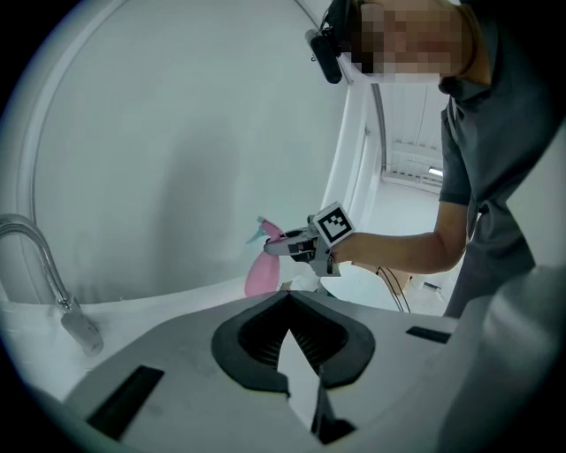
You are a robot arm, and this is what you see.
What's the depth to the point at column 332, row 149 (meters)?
1.000 m
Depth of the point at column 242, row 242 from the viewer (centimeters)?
61.2 cm
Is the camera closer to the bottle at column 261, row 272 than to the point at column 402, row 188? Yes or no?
yes
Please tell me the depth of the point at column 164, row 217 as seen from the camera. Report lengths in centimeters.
34.0 cm
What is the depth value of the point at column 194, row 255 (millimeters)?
450 mm
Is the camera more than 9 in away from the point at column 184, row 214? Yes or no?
yes
